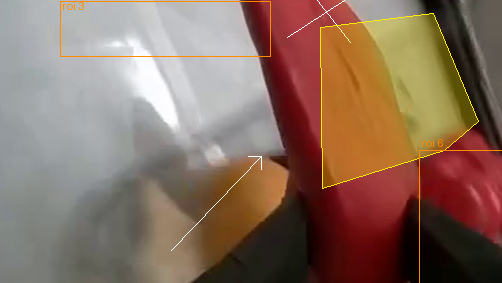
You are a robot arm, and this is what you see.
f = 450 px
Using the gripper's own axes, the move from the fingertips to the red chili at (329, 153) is 7 millimeters left, 19 millimeters up and 6 millimeters back.
